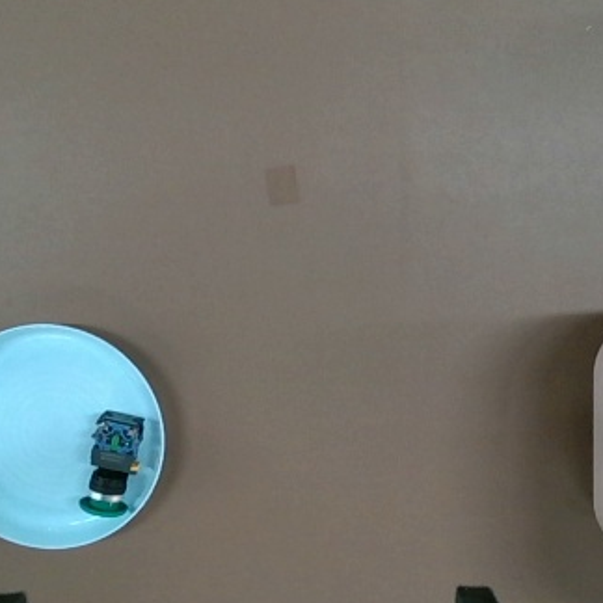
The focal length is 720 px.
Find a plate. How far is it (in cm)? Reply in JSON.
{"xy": [19, 404], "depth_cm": 58.0}
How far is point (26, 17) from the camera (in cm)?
54.5
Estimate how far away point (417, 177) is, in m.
0.563
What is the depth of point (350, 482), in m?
0.594
